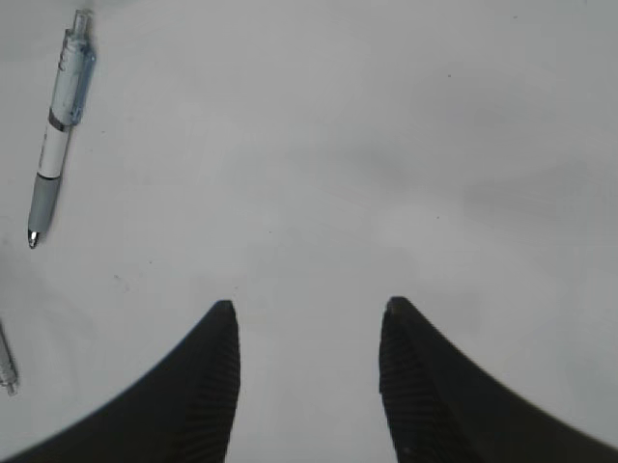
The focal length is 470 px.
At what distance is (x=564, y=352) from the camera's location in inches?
9.39

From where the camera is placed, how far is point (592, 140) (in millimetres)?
202

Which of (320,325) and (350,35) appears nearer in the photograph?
(350,35)

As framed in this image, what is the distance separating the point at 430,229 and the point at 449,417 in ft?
0.56

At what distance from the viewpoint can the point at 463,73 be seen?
205 mm

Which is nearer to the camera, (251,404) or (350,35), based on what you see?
(350,35)

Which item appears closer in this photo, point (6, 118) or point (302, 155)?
point (302, 155)

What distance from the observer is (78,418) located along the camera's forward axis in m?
0.36

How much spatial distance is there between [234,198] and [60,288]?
0.15 m

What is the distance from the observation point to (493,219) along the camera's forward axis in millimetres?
224

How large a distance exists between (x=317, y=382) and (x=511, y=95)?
0.631 ft

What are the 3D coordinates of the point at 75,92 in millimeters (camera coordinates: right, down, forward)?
(-125, -65, 254)

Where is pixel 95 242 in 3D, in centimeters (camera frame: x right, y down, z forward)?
(-13.3, 1.8, 29.4)

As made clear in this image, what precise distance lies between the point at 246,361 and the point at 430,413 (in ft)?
0.76

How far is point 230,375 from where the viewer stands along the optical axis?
0.11 metres

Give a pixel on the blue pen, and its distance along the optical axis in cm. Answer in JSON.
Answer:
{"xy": [59, 125], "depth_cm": 26.0}

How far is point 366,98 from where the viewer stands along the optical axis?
0.22 metres

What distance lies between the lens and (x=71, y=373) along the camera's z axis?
1.125 ft
